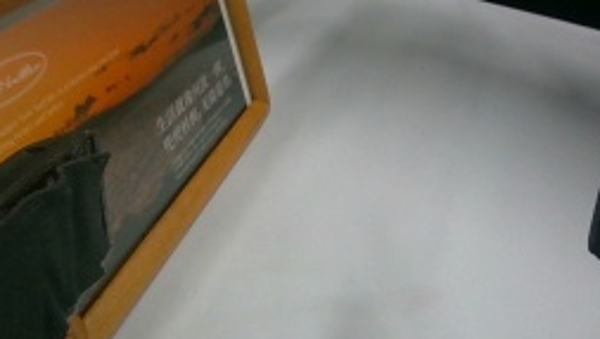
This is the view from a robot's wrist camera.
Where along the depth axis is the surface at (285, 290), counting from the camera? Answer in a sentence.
The distance from the camera to the surface at (285, 290) is 21.2 cm.

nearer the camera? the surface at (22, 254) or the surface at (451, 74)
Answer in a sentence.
Comparing the surface at (22, 254) with the surface at (451, 74), the nearer to the camera is the surface at (22, 254).

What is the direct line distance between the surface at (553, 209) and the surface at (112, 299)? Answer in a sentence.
distance from the surface at (553, 209) to the surface at (112, 299) is roughly 21.4 cm

